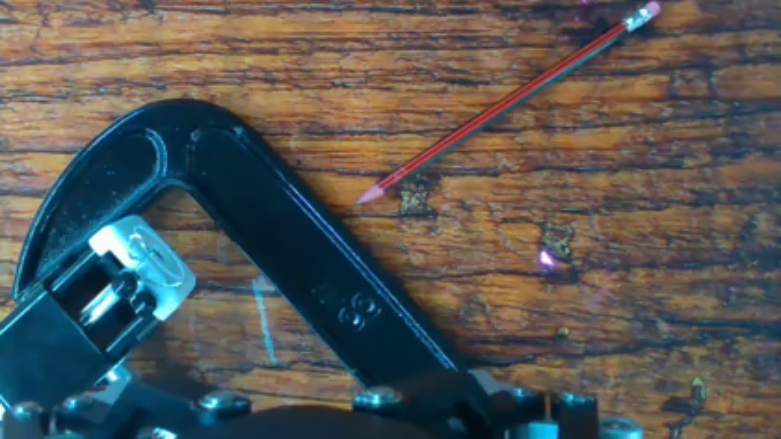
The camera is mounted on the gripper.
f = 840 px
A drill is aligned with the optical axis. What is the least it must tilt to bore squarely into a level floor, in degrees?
8 degrees
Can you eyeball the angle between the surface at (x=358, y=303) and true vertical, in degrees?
87 degrees
